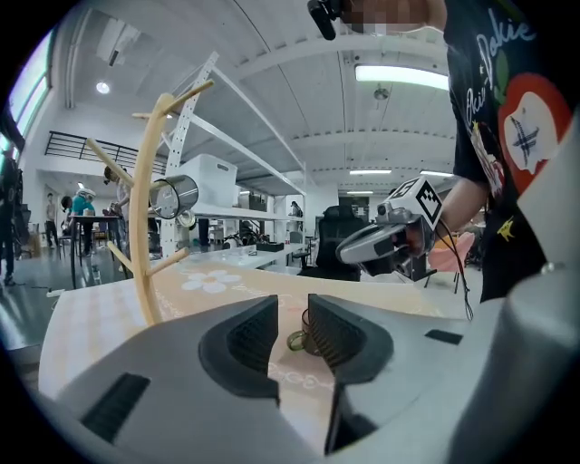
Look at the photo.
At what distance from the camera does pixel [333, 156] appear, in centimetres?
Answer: 341.8 centimetres
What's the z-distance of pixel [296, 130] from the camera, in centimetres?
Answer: 245.5 centimetres
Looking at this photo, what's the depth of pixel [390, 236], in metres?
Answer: 0.163 metres
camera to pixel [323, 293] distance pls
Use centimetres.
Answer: 31.9 centimetres
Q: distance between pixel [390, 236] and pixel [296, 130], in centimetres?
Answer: 305.7 centimetres
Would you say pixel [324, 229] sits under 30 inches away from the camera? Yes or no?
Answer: No
